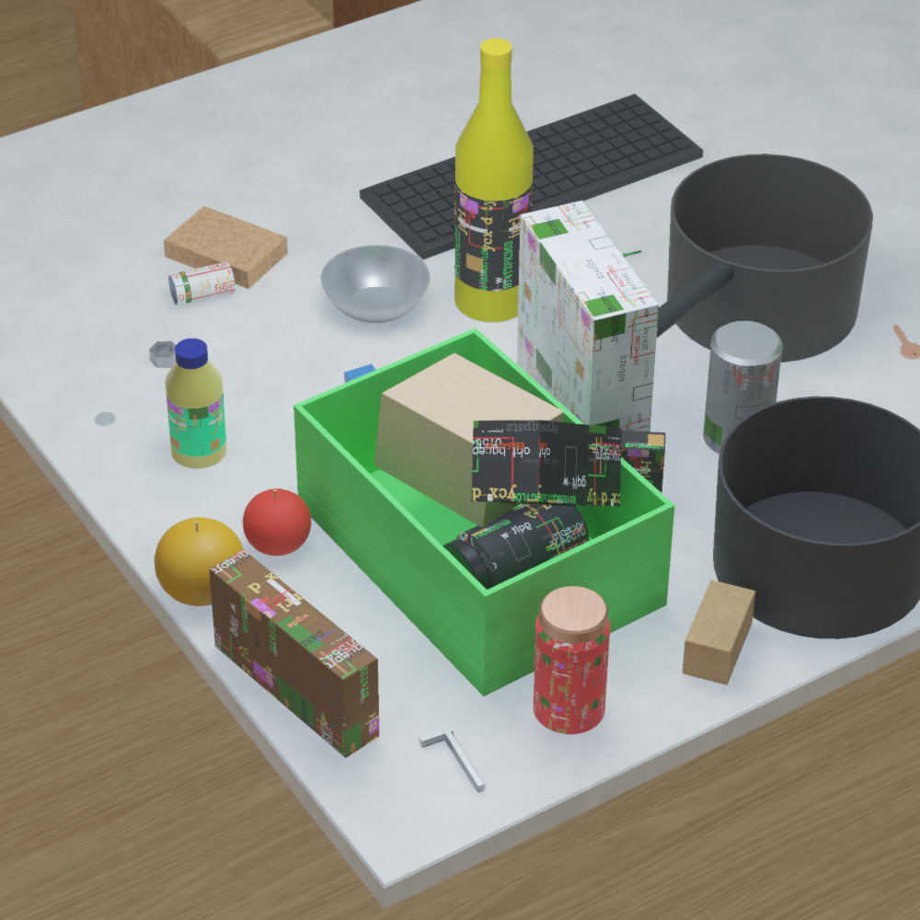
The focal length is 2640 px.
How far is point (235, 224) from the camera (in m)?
2.75
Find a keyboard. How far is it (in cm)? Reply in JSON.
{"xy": [560, 170], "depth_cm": 283.6}
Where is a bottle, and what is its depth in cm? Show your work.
Location: (491, 194)
Endpoints: (455, 179), (531, 180)
Apparent size = √((531 − 455)² + (180 − 179)²) = 76 px
Physical size ≈ 7.4 cm
Depth = focal length × physical size / apparent size = 2640 × 7.4 / 76 = 257.1 cm
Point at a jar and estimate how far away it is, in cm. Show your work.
Location: (518, 542)
Endpoints: (504, 514), (530, 569)
Apparent size = √((530 − 504)² + (569 − 514)²) = 61 px
Physical size ≈ 5.5 cm
Depth = focal length × physical size / apparent size = 2640 × 5.5 / 61 = 238.0 cm
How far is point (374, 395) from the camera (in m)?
2.42
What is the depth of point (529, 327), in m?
2.51
